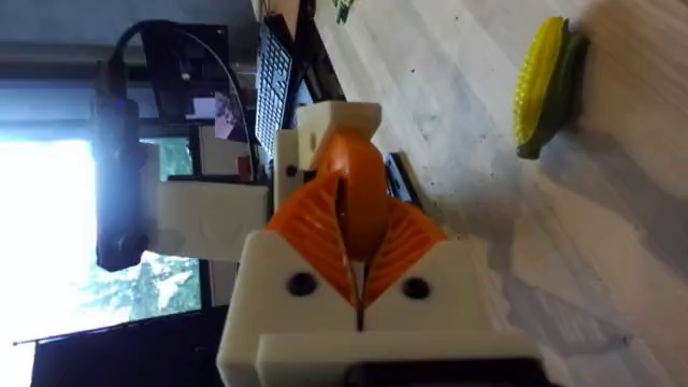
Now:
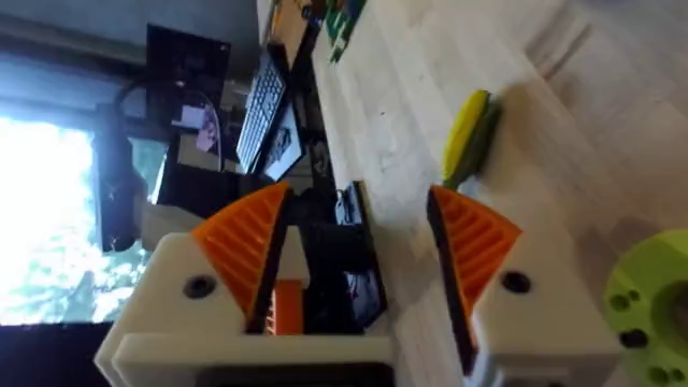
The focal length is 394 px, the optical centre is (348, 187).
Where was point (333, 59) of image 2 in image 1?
[340, 18]
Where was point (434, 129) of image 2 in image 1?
[488, 78]
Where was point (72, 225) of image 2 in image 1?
hidden
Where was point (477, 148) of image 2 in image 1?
[560, 95]
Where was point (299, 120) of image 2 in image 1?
[314, 93]
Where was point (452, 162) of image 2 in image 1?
[528, 120]
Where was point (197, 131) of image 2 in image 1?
[213, 121]
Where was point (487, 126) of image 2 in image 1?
[569, 63]
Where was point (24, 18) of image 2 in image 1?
[20, 42]
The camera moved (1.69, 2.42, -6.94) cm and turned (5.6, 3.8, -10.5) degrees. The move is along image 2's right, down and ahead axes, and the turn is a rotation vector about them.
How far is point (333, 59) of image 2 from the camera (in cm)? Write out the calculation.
In image 1: (340, 18)
Lens distortion: small
Without the rotation = (340, 18) rotated by (-5.6, -3.8, 10.5) degrees = (341, 61)
Disparity in x = 341 - 333 = 8 px, too small to triangulate
Estimated depth: about 74.8 cm
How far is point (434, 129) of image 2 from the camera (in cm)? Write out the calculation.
In image 1: (488, 78)
Lens distortion: small
Without the rotation = (488, 78) rotated by (-5.6, -3.8, 10.5) degrees = (470, 144)
Disparity in x = 470 - 434 = 36 px
Pixels from centre = 470 - 348 = 122 px
Depth = (focal length * move right - pixels from centre * move ahead) / disparity = (394 * 1.69 - 122 * (-6.94)) / 36 = (665.86 - (-846.68)) / 36 = 1512.54 / 36 = 42.0 cm
